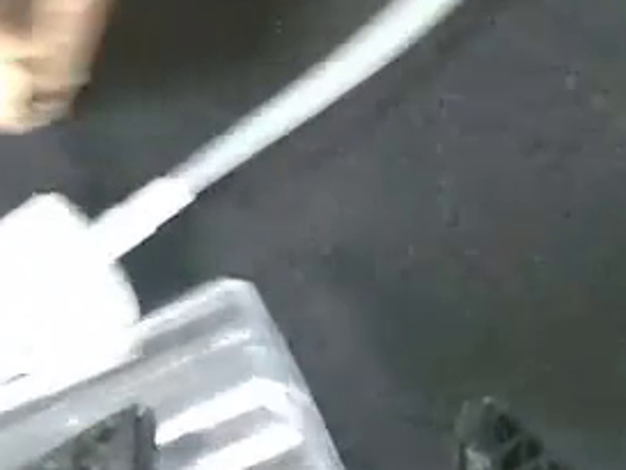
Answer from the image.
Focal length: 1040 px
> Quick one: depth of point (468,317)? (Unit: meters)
Depth: 0.173 meters.
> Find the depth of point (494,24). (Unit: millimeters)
About 166 millimeters from the camera.
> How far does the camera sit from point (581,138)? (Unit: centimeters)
Around 17.0 centimeters.
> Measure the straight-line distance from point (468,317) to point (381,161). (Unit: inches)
I get 1.2 inches.
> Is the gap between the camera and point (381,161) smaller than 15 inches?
Yes.
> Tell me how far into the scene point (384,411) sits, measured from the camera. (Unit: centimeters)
Point (384,411) sits about 17.4 centimeters away.
